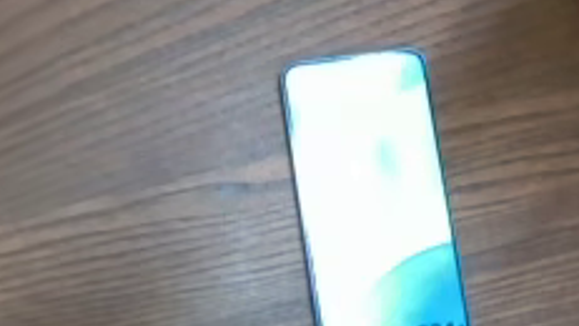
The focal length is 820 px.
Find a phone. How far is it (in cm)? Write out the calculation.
Pixel: (357, 99)
Edges: (301, 223), (445, 199)
Size in pixels = sqrt((445 - 301)^2 + (223 - 199)^2) = 146 px
Actual size ≈ 7.4 cm
Depth = focal length * actual size / size in pixels = 820 * 7.4 / 146 = 41.6 cm
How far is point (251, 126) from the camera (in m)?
0.418
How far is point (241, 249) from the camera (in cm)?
41.0
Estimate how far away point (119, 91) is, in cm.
41.7
